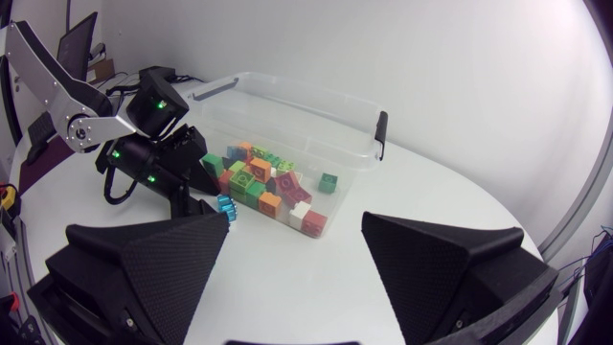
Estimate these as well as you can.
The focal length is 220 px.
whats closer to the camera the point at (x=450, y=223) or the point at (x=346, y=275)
point at (x=346, y=275)
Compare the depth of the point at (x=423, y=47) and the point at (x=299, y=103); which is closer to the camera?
point at (x=299, y=103)
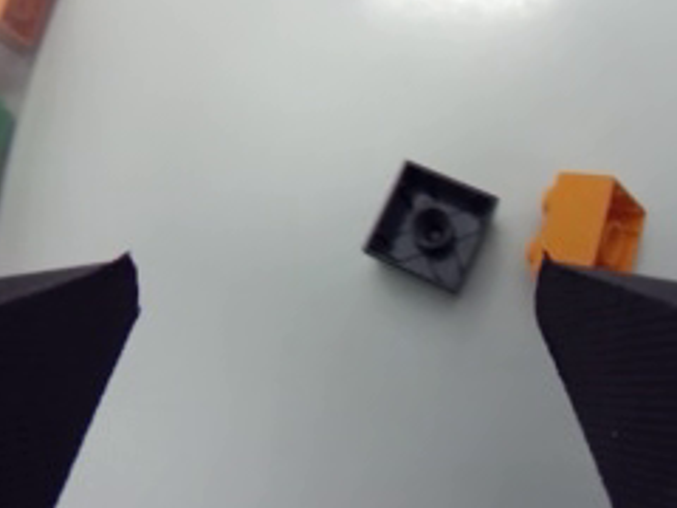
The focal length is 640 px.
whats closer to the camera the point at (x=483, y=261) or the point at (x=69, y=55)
point at (x=483, y=261)
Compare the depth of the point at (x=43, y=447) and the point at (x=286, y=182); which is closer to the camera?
point at (x=43, y=447)
